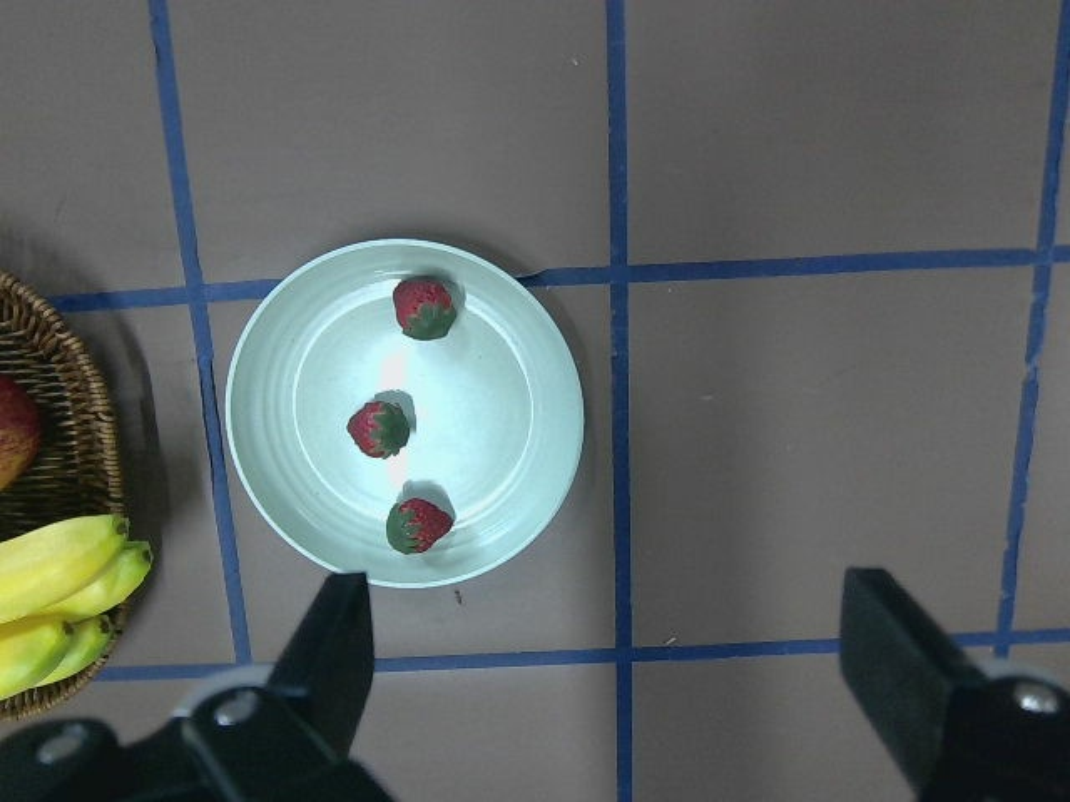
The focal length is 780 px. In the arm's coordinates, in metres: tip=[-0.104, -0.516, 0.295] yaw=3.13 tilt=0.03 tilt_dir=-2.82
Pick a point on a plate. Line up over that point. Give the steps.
Plate: pixel (529, 393)
Spot straight below the gripper: (568, 371)
Error right in the image ≈ -0.022 m
Error up in the image ≈ -0.014 m
Image right, in the arm's axes = (cos(yaw), sin(yaw)) = (cos(3.13), sin(3.13)) = (-1.000, 0.012)
Image up, in the arm's axes = (-sin(yaw), cos(yaw)) = (-0.012, -1.000)
Move = error right · image right + error up · image up = -0.022 · (-1.000, 0.012) + (-0.014) · (-0.012, -1.000) = (0.022, 0.014) m
Target = tip + move = (-0.104, -0.516) + (0.022, 0.014) = (-0.082, -0.502) m
Distance to move = √(0.022² + 0.014²) = 0.026 m
Lined up to begin with (within 0.02 m)? 0.026 ≥ 0.02, so no
